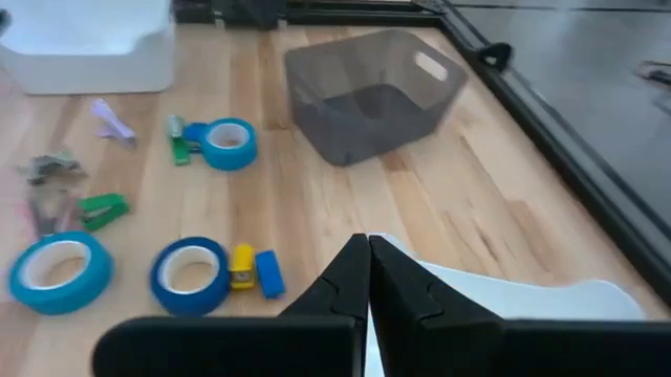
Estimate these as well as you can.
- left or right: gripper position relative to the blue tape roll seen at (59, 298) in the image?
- right
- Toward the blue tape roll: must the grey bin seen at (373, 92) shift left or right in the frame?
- left
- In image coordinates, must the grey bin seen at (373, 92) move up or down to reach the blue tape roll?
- down
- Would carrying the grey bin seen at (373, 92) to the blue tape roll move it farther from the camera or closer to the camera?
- closer
